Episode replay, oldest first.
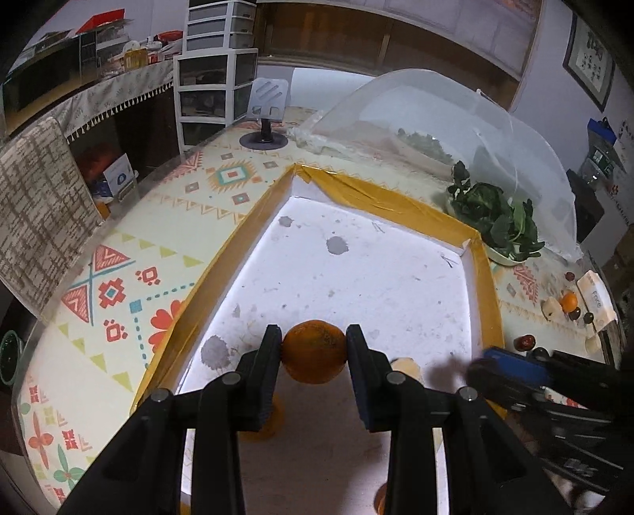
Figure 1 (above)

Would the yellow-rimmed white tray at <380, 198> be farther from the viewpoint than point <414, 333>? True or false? true
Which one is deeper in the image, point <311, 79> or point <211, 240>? point <311, 79>
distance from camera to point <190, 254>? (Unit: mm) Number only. 203
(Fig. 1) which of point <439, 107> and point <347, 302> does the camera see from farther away point <439, 107>
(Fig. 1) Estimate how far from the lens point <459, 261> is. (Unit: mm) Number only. 254
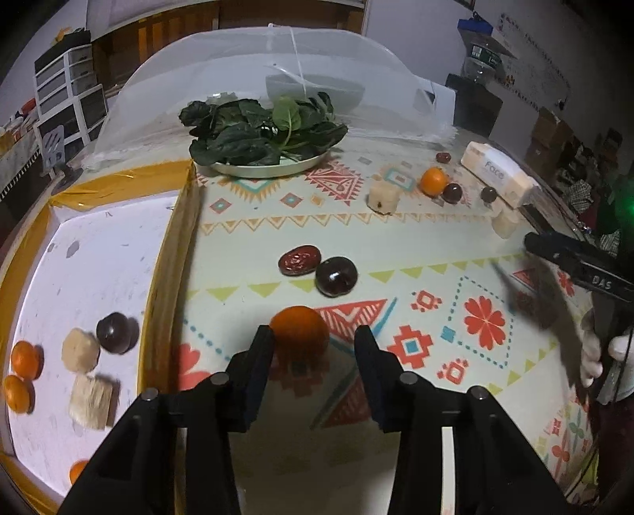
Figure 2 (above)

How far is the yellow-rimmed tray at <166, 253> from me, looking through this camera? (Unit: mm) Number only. 133
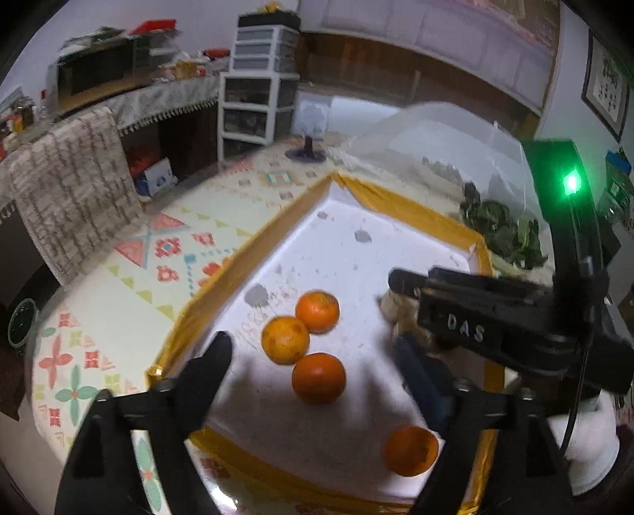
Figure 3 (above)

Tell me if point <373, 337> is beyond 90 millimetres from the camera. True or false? true
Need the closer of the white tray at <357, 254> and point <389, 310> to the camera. point <389, 310>
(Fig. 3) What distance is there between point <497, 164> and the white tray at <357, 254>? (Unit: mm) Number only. 502
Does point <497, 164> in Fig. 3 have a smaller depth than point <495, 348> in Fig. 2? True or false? false
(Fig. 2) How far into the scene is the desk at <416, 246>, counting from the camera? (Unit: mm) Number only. 216
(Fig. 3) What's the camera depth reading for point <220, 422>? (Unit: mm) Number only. 127
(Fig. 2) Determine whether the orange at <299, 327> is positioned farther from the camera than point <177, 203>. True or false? false
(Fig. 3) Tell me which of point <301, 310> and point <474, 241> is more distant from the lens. point <474, 241>
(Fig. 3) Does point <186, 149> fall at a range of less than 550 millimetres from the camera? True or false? false
